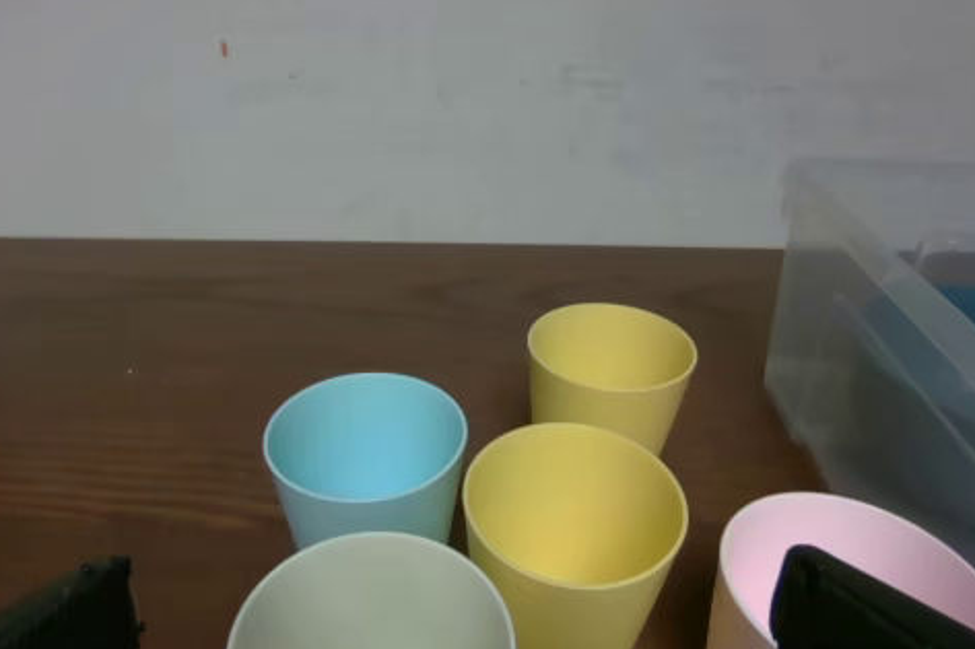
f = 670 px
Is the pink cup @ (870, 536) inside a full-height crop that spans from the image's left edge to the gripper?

No

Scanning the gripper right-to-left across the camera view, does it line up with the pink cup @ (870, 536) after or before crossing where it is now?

Before

